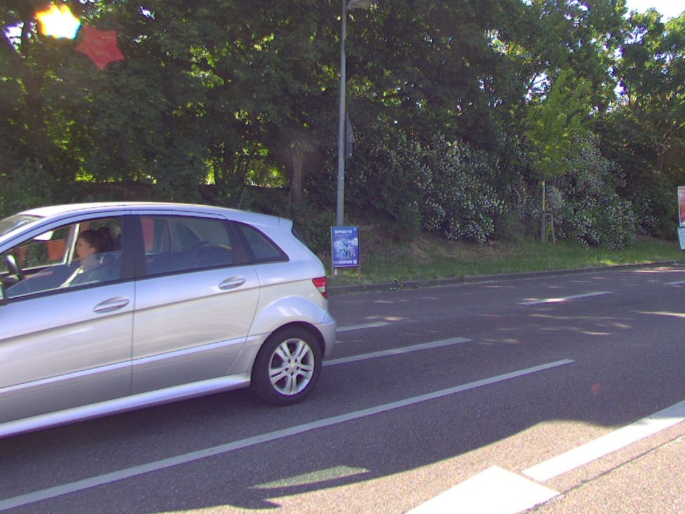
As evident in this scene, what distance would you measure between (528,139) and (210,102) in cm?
1661

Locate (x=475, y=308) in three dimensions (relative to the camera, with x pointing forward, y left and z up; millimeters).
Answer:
(10278, -2262, -829)

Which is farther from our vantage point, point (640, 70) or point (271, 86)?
point (640, 70)

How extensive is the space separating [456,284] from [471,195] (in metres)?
6.55

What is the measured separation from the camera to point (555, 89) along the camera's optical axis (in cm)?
2200

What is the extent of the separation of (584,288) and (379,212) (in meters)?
8.00

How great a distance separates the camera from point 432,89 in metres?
14.8

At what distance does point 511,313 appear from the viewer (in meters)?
9.66

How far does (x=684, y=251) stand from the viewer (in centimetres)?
2367

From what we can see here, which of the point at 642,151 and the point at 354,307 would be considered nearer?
the point at 354,307

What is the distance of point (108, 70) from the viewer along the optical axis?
11769mm

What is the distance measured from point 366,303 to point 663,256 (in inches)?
613

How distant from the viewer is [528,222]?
24553 millimetres

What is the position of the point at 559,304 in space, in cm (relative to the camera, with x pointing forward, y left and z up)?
(1074, -387, -80)

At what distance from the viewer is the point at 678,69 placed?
26.0 meters

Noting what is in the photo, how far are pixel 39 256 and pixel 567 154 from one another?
83.0 feet

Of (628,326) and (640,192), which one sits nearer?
(628,326)

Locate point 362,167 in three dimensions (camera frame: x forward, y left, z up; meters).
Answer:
(19.31, -0.66, 2.77)

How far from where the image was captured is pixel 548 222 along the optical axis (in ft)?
75.3

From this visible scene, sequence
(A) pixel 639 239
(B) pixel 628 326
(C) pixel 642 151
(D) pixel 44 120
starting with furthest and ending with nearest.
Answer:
(C) pixel 642 151 > (A) pixel 639 239 > (D) pixel 44 120 > (B) pixel 628 326

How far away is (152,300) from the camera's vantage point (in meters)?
4.26

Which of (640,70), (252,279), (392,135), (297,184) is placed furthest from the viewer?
(640,70)

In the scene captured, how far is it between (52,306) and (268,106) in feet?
32.8
